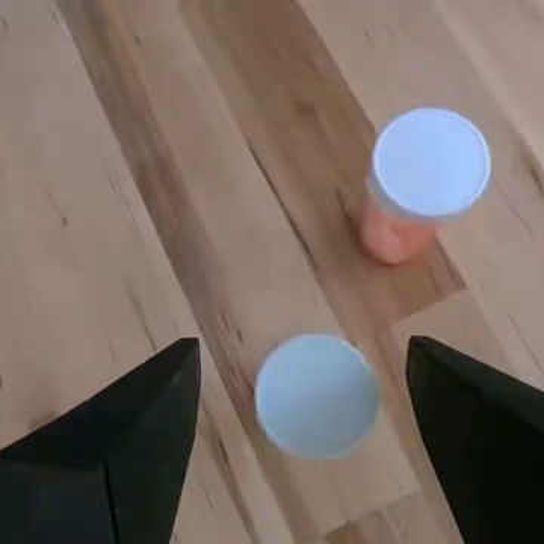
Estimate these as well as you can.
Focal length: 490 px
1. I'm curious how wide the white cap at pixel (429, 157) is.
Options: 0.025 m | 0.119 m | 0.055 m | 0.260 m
0.025 m
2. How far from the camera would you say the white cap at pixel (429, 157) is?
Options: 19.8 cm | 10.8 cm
10.8 cm
